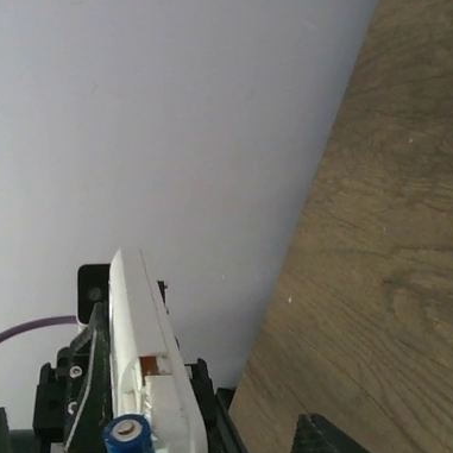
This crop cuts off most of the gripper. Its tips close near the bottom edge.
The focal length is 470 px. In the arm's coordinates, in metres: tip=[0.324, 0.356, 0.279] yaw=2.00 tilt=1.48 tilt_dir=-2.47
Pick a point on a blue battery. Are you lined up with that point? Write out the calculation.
Blue battery: at (126, 434)
Spot straight below the gripper: (182, 444)
Gap right in the image ≈ -0.007 m
Gap up in the image ≈ 0.004 m
Image right, in the arm's axes = (cos(yaw), sin(yaw)) = (cos(2.00), sin(2.00)) = (-0.416, 0.909)
Image up, in the arm's axes = (-sin(yaw), cos(yaw)) = (-0.909, -0.416)
Move = gap right × image right + gap up × image up = -0.007 × (-0.416, 0.909) + 0.004 × (-0.909, -0.416) = (-0.001, -0.008) m
Goal = tip + move = (0.324, 0.356) + (-0.001, -0.008) = (0.323, 0.348) m
Length of the move = √((-0.001)² + (-0.008)²) = 0.008 m
Lined up (within 0.02 m)? 0.008 < 0.02, so yes
